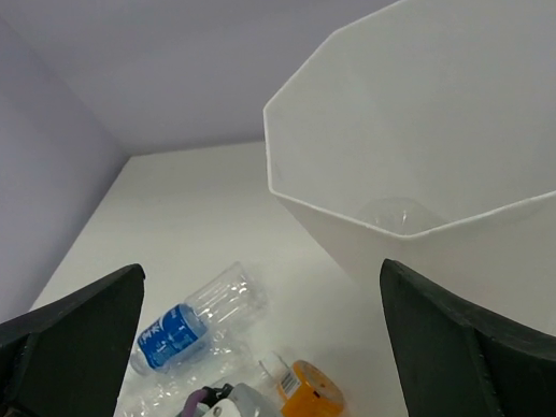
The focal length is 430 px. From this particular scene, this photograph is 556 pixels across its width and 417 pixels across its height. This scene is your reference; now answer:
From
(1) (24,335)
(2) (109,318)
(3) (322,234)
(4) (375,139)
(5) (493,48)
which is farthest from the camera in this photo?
(4) (375,139)

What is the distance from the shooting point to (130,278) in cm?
13.5

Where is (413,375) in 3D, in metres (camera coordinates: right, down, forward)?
(0.037, 0.046, 0.114)

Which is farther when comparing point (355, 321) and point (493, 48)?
point (355, 321)

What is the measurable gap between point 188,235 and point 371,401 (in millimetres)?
404

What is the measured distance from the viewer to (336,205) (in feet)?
1.128

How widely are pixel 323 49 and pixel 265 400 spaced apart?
246 mm

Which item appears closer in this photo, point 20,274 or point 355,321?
point 355,321

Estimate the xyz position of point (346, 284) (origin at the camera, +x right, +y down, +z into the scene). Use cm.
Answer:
(8.4, 9.2, 51.7)

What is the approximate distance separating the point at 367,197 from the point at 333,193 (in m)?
0.054

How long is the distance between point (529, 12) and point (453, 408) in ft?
0.940

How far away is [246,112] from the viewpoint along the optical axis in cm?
76.9

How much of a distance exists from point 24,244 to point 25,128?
8.74 inches

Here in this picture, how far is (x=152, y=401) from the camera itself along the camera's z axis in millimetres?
517

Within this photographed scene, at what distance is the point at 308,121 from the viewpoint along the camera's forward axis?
31.8 cm

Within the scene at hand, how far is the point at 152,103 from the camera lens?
2.736 ft

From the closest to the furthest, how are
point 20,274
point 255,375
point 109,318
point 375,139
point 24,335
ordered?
point 24,335 < point 109,318 < point 375,139 < point 255,375 < point 20,274

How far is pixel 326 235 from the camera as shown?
24.1 centimetres

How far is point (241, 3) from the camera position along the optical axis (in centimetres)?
59.7

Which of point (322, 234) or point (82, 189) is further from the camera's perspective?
point (82, 189)

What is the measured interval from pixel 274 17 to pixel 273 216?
0.284 meters

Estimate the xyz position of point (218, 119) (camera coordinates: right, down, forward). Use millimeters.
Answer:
(-112, -168, 809)

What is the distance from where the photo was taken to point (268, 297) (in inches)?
21.91
